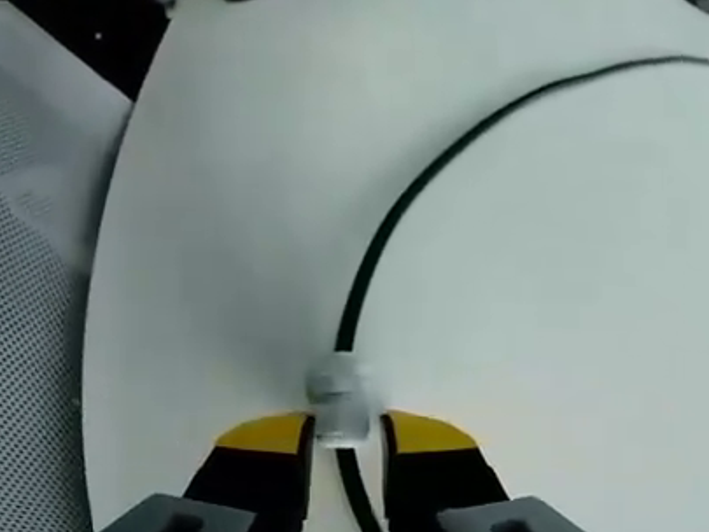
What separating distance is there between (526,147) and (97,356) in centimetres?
25.0

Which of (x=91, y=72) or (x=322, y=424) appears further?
(x=91, y=72)

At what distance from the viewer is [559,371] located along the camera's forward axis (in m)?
0.13

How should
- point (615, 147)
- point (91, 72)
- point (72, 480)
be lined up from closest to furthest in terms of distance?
point (72, 480)
point (615, 147)
point (91, 72)

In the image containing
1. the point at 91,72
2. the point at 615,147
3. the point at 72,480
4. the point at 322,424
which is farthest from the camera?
the point at 91,72

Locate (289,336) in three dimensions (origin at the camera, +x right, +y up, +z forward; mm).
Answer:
(-26, -29, 146)

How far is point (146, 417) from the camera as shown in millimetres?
132

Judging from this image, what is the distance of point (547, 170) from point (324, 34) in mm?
208

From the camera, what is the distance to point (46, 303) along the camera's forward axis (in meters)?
0.16

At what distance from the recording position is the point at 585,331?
0.439 ft

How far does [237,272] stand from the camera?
162 millimetres

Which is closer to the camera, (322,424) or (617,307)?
(322,424)

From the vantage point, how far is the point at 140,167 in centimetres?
20.5

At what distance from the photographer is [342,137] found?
0.646 ft

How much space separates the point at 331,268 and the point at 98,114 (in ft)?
0.76

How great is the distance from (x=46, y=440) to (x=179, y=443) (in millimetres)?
95

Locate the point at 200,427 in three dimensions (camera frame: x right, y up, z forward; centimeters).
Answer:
(-6.0, -6.6, 13.0)

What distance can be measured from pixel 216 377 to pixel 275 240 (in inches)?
2.66

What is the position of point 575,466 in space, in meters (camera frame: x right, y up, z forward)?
(0.085, -0.079, 0.109)

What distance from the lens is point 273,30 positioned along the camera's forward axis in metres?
0.28

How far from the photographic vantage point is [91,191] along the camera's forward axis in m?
0.21

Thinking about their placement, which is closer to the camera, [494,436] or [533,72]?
[494,436]

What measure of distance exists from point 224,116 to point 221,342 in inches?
5.99
